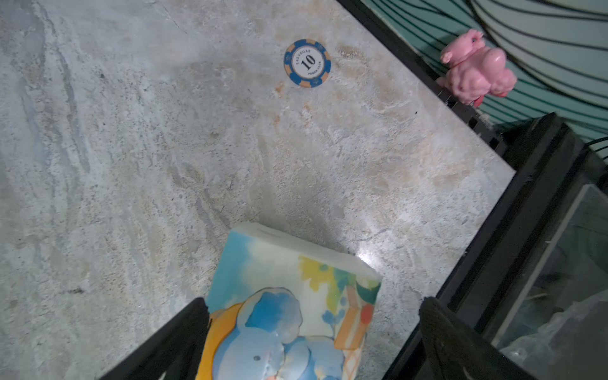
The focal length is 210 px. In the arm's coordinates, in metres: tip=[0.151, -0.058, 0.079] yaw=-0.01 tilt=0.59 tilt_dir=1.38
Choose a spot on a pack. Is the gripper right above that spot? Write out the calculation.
Pack: pixel (282, 263)
Where the gripper would land: (305, 288)
Offset right in the picture ~ -0.013 m
Offset up in the picture ~ 0.014 m
Picture right, in the arm's axes = (cos(yaw), sin(yaw)) = (cos(-0.01), sin(-0.01)) = (1.000, -0.010)
Picture up, in the arm's axes = (-sin(yaw), cos(yaw)) = (0.010, 1.000)
Move = offset right * picture right + offset up * picture up = -0.013 * (1.000, -0.010) + 0.014 * (0.010, 1.000) = (-0.013, 0.014) m
Target = tip + move = (0.151, -0.058) + (-0.013, 0.014) = (0.138, -0.044) m
Distance to move = sqrt((-0.013)**2 + 0.014**2) = 0.019 m
Lined up (within 0.02 m)? 0.019 < 0.02, so yes
